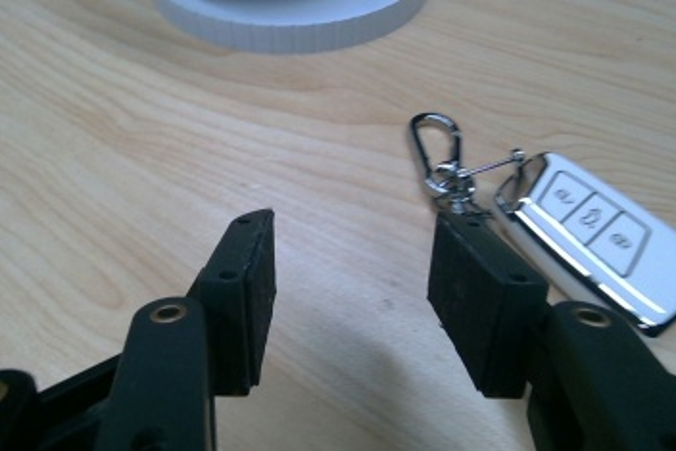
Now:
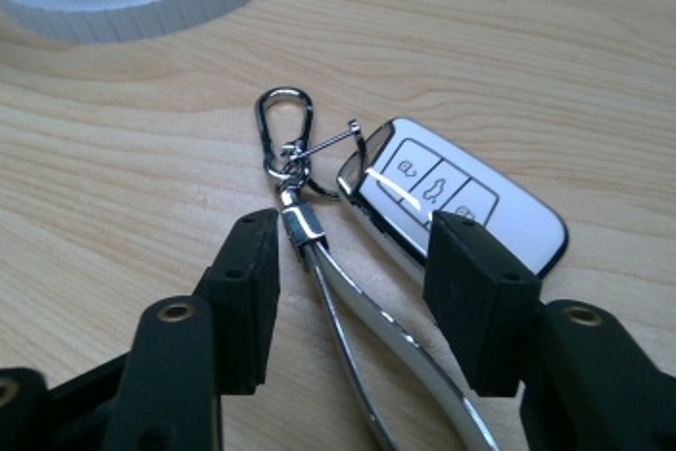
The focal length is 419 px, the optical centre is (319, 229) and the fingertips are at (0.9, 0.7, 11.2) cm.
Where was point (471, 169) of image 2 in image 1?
[623, 204]
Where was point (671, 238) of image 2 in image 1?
out of view
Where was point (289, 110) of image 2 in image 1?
[434, 134]
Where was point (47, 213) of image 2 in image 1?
[222, 196]
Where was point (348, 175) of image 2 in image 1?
[507, 196]
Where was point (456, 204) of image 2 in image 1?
[610, 232]
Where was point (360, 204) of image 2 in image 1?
[518, 222]
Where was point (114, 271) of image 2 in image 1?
[290, 254]
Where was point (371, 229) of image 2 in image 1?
[527, 245]
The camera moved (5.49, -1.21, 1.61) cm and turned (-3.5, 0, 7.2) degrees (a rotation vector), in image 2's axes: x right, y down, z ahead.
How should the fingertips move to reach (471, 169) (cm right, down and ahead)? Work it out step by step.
In image 1: (623, 204)
Lens distortion: small
Without the rotation = (623, 204) rotated by (3.5, 0, -7.2) degrees = (618, 140)
Shift in x = 618 - 471 = 147 px
Pixels from centre = 618 - 319 = 299 px
Depth = (focal length · move right - pixels from centre · move ahead) / shift = (419 · 5.49 - 299 · 1.61) / 147 = (2300.31 - 481.39) / 147 = 1818.92 / 147 = 12.4 cm
Right of the camera = (x - centre x) · depth / focal length = (471 - 319) · 12.4 / 419 = 4.5 cm
Down from the camera = (y - centre y) · depth / focal length = (169 - 229) · 12.4 / 419 = -1.8 cm
Offset = (right, down, depth) - fingertips = (4.5, -1.8, 12.4) - (0.9, 0.7, 11.2) = (3.6, -2.5, 1.2) cm
Would closing now pinch that exact spot? no
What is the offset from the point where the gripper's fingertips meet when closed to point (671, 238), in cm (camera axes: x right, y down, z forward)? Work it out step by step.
In image 1: out of view, so can't triangulate
Estimated depth ≈ 12.7 cm
Right of the camera = (x - centre x) · depth / focal length = (671 - 319) · 12.7 / 419 = 10.7 cm
Down from the camera = (y - centre y) · depth / focal length = (238 - 229) · 12.7 / 419 = 0.3 cm
Offset = (right, down, depth) - fingertips = (10.7, 0.3, 12.7) - (0.9, 0.7, 11.2) = (9.8, -0.4, 1.5) cm
Would closing now pinch that exact spot? no
